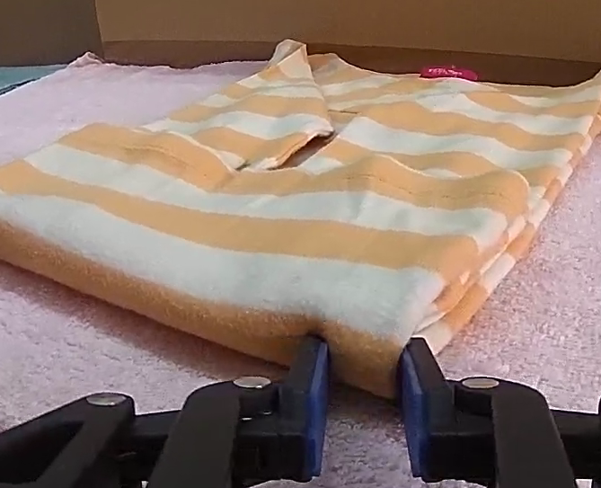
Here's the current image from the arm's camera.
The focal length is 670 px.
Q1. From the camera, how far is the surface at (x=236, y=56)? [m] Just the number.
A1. 0.592

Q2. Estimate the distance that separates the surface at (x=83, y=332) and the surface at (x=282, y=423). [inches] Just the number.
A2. 5.0

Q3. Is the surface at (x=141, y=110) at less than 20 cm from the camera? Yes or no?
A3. no

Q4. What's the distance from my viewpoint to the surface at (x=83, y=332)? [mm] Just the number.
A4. 202

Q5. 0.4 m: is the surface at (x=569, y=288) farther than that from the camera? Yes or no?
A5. no

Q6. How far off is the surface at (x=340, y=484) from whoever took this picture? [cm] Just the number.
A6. 13.8

